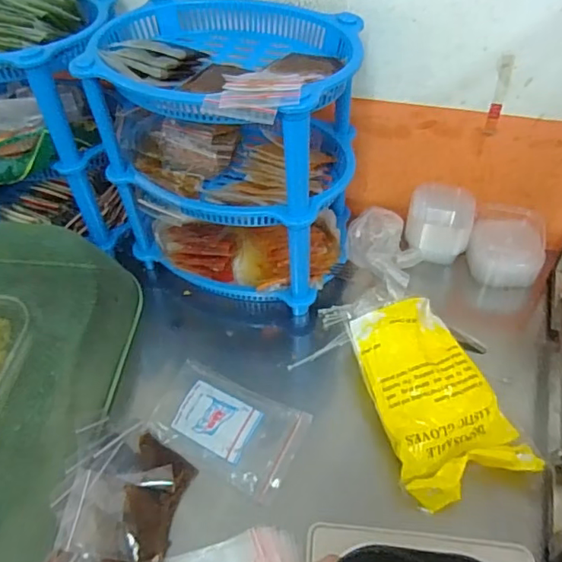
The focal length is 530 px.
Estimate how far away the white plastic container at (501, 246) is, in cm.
67.2
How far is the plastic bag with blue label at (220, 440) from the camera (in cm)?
56.1
